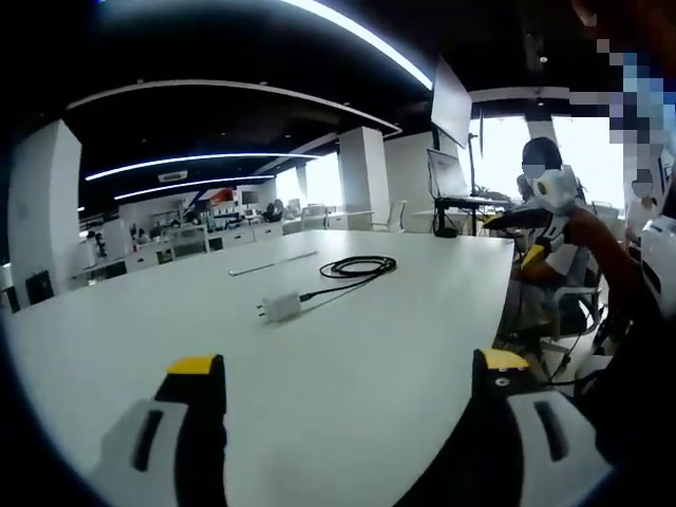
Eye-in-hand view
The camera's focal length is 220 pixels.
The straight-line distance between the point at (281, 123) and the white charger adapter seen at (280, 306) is 4.5 m.
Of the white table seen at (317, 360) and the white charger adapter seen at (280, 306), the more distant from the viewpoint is the white charger adapter.
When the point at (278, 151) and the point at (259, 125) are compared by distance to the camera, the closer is the point at (259, 125).
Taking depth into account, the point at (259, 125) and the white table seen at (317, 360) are 4.6 m apart.
